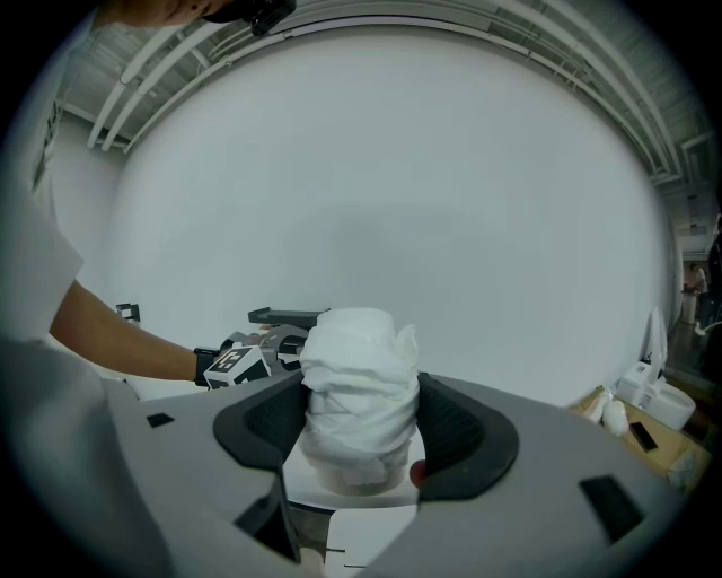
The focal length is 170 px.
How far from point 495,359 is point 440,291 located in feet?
0.872

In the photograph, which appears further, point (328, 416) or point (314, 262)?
point (314, 262)

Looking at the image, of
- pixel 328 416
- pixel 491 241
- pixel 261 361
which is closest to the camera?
pixel 328 416

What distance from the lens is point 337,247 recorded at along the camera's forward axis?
39.2 centimetres

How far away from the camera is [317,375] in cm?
7.7

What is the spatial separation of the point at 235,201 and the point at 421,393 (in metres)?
0.605

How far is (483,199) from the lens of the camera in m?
0.359

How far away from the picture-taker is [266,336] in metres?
0.241

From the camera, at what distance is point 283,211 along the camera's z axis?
39.6cm

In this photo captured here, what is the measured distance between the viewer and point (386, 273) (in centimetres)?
38.8

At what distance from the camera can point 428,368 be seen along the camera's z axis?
396mm

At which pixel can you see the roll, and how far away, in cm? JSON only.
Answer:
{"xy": [359, 394], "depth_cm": 7.3}

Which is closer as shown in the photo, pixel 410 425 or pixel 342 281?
pixel 410 425

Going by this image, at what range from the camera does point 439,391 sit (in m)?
0.066

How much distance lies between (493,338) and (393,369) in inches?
18.26

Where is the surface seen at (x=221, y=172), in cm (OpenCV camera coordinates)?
(-46.2, -38.5, 40.6)

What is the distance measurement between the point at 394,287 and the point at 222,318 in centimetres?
50.6

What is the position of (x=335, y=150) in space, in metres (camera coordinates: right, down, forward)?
(-0.068, -0.364, 0.378)
